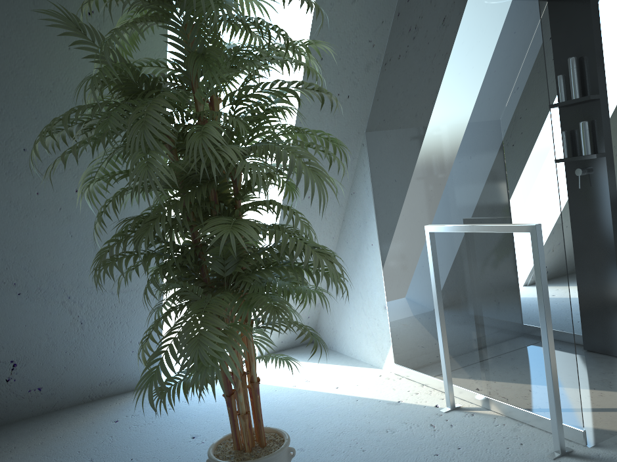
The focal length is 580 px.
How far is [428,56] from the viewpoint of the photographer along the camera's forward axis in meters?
2.65

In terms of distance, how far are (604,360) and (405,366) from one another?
1.03 meters

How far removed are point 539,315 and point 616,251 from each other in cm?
118

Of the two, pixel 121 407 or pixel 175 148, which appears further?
pixel 121 407

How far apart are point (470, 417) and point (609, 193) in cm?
137

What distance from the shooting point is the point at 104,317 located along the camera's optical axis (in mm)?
3159

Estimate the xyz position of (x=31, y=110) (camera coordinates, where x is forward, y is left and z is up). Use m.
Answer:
(2.32, 1.11, 0.48)

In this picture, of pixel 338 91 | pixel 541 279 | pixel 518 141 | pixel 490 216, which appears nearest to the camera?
pixel 541 279

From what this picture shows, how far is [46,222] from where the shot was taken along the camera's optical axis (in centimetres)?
266

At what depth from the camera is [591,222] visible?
3.12 m

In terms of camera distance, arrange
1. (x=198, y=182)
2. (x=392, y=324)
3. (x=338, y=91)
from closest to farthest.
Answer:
(x=198, y=182), (x=338, y=91), (x=392, y=324)

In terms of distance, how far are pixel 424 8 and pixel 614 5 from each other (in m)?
1.03

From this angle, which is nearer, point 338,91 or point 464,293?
point 464,293

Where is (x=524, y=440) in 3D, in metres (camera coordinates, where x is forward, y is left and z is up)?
(2.32, -0.85, -0.83)

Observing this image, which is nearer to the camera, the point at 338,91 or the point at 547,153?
the point at 547,153

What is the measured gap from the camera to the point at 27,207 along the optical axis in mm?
2567

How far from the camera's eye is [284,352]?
403cm

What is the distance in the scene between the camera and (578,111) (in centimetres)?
309

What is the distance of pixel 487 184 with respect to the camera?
244cm

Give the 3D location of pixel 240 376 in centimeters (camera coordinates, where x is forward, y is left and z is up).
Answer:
(195, 23, -49)

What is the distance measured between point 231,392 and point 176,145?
850 millimetres

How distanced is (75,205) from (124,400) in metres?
1.37

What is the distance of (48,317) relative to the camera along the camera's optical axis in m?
2.99
